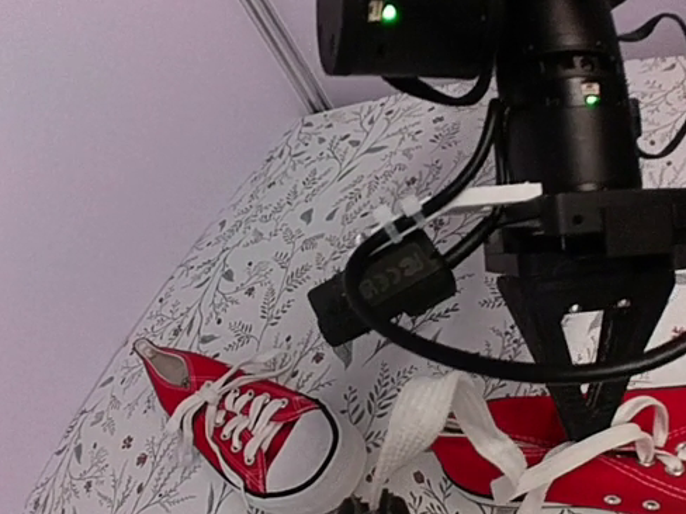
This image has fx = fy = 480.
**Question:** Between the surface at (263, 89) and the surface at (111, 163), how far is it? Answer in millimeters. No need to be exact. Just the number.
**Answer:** 310

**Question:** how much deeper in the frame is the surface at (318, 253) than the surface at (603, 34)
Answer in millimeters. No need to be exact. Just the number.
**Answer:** 355

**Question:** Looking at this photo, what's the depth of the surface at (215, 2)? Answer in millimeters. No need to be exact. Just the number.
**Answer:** 694

